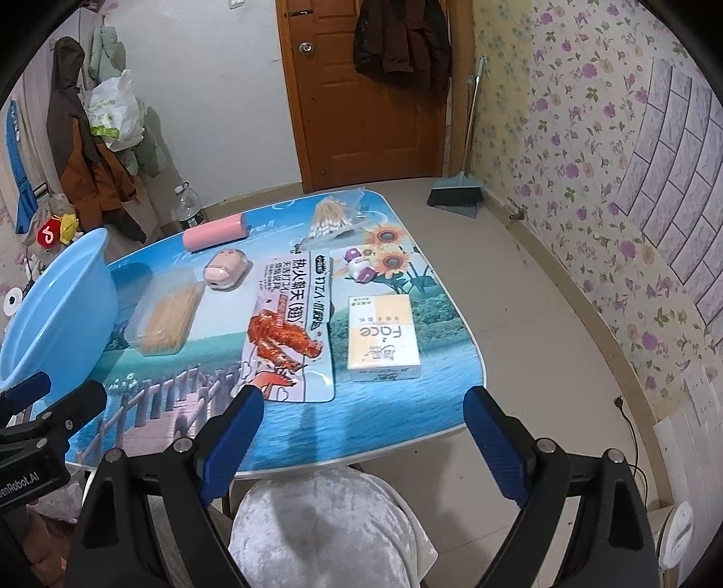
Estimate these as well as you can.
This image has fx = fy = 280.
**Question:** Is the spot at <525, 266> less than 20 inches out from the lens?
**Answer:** No

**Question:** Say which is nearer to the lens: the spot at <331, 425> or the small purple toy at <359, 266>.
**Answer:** The spot at <331, 425> is closest.

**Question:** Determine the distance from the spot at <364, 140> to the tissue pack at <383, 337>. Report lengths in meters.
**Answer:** That's roughly 1.54 meters.

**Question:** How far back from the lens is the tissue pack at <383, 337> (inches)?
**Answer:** I'd say 7 inches.

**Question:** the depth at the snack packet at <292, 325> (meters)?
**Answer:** The depth is 0.22 meters.

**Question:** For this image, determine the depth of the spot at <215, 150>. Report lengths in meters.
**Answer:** Close to 1.20 meters.

